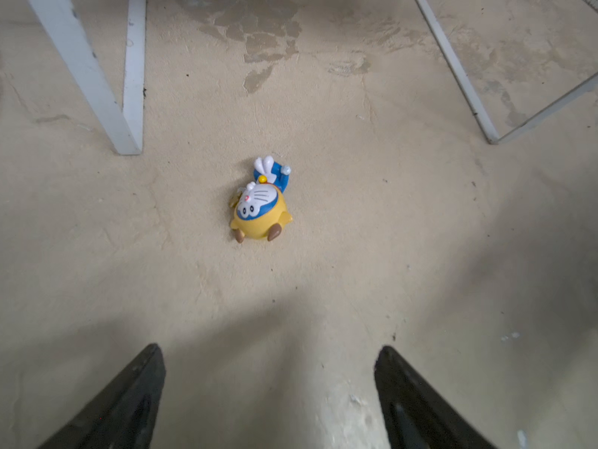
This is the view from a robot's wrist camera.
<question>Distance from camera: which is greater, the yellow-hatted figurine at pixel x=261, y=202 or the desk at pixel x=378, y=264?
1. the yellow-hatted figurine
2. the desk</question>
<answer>2</answer>
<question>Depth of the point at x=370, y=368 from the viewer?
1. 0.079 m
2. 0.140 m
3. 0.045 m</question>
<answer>2</answer>
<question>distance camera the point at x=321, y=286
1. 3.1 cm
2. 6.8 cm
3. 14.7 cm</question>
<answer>3</answer>
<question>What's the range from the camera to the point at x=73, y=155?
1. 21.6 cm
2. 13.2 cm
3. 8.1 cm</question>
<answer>2</answer>
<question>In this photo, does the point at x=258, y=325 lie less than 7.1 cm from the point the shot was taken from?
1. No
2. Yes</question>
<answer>1</answer>
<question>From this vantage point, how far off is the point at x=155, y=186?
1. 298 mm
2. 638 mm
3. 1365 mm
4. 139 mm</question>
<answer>4</answer>
